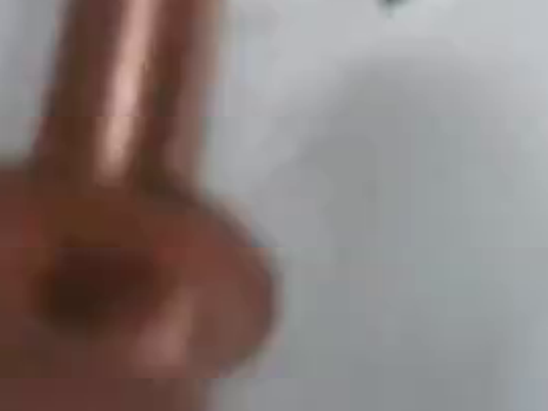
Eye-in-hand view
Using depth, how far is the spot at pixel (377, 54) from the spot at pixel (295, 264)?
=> Best guess: 36 millimeters.
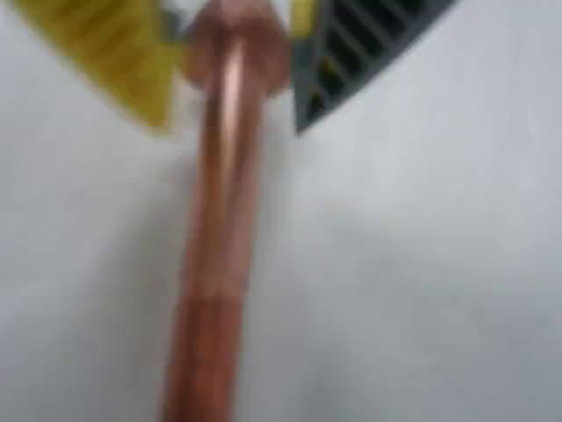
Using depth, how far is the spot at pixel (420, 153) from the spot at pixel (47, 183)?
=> Best guess: 158 millimeters.
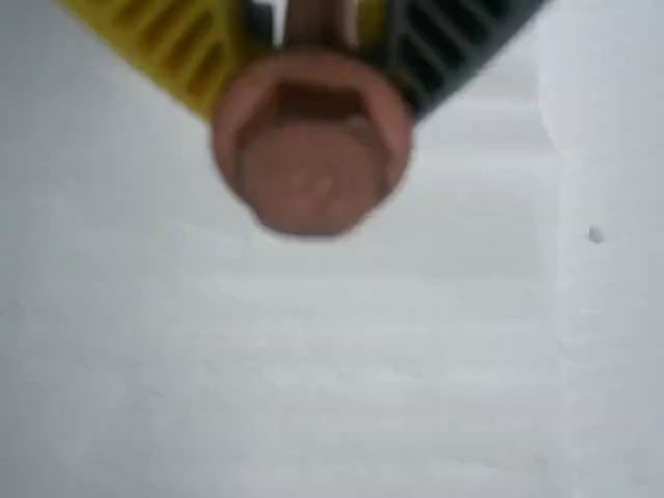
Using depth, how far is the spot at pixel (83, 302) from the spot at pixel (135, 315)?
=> Best guess: 33 millimeters.
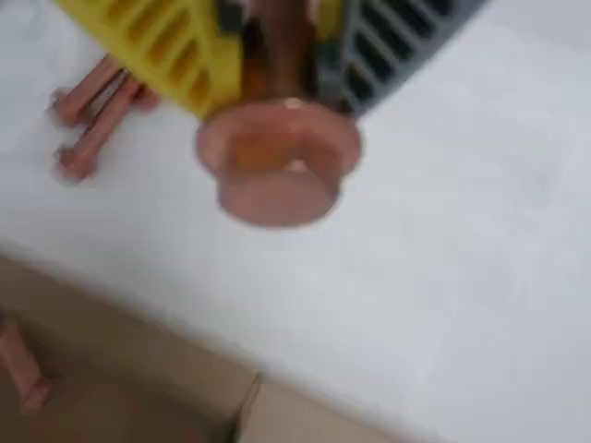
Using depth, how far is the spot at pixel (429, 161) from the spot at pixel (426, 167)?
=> Best guess: 6 millimeters.
